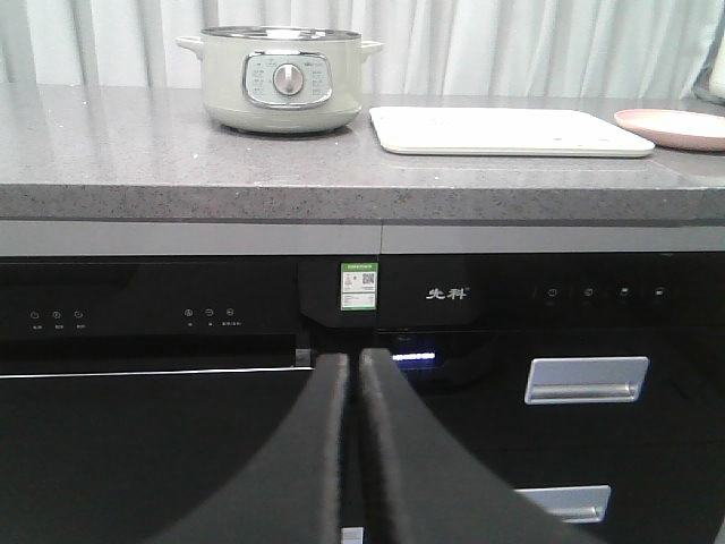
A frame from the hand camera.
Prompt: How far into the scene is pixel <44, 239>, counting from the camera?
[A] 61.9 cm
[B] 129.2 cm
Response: [A] 61.9 cm

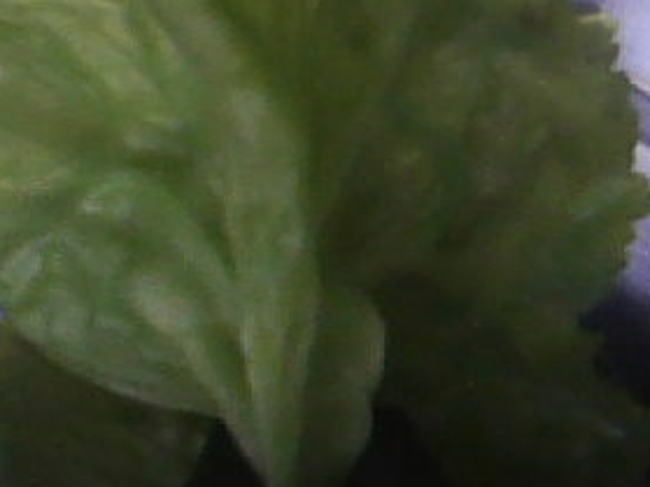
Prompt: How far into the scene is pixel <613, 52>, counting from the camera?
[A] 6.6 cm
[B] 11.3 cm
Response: [B] 11.3 cm

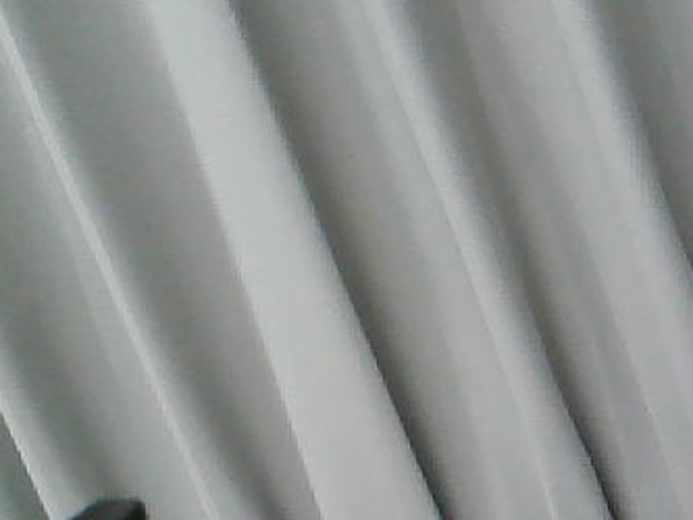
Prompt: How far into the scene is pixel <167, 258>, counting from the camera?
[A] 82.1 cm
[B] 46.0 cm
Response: [A] 82.1 cm

